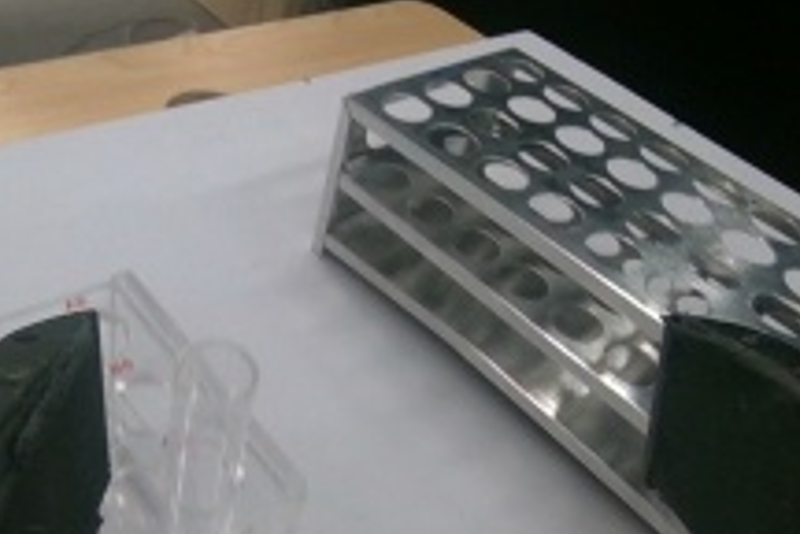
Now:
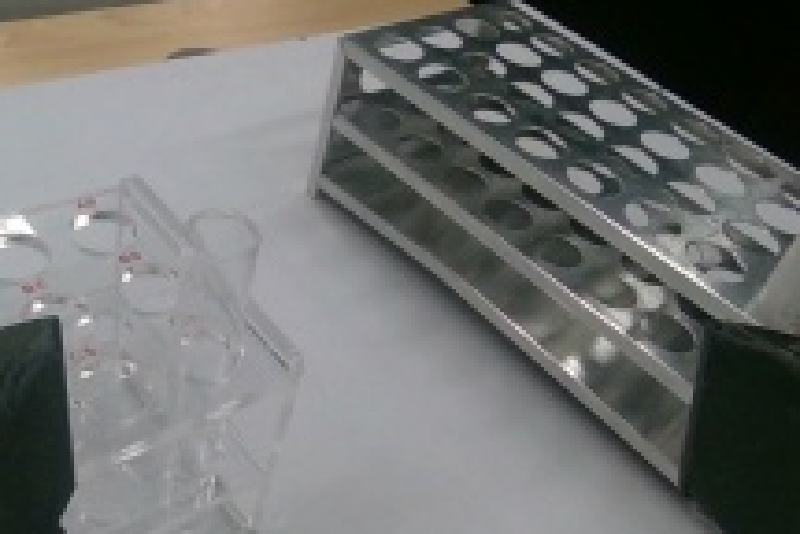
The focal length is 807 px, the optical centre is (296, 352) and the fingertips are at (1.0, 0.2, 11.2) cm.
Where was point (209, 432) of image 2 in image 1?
out of view
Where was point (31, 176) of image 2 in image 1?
[25, 244]
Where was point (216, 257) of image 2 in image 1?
[214, 376]
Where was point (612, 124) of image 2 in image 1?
[631, 186]
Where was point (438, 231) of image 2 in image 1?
[445, 290]
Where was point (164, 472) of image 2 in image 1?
out of view
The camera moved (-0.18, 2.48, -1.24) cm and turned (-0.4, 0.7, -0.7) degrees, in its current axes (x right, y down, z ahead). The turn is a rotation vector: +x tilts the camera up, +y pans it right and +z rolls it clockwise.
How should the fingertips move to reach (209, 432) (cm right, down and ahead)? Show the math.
Same point in image 1: out of view, so can't triangulate
Estimated depth ~ 19.0 cm
Right of the camera = (x - centre x) * depth / focal length = (209 - 296) * 19.0 / 807 = -2.0 cm
Down from the camera = (y - centre y) * depth / focal length = (432 - 352) * 19.0 / 807 = 1.9 cm
From the fingertips = (right, down, depth) - fingertips = (-2.0, 1.9, 19.0) - (1.0, 0.2, 11.2) = (-3.0, 1.7, 7.8) cm
Would closing now pinch that exact spot? no
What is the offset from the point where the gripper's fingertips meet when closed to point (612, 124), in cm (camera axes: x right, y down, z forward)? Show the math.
Same point in image 1: (631, 186)
Lens distortion: small
Without the rotation = (631, 186) rotated by (0.4, -0.7, 0.7) degrees = (622, 185)
Shift in y = 185 - 124 = 61 px
Pixels from centre = 185 - 352 = -167 px
Depth = (focal length * move down - pixels from centre * move ahead) / shift = (807 * 2.48 - (-167) * (-1.24)) / 61 = (2001.36 - 207.08) / 61 = 1794.28 / 61 = 29.4 cm
Right of the camera = (x - centre x) * depth / focal length = (612 - 296) * 29.4 / 807 = 11.5 cm
Down from the camera = (y - centre y) * depth / focal length = (124 - 352) * 29.4 / 807 = -8.3 cm
From the fingertips = (right, down, depth) - fingertips = (11.5, -8.3, 29.4) - (1.0, 0.2, 11.2) = (10.5, -8.5, 18.2) cm
Would closing now pinch that exact spot? no
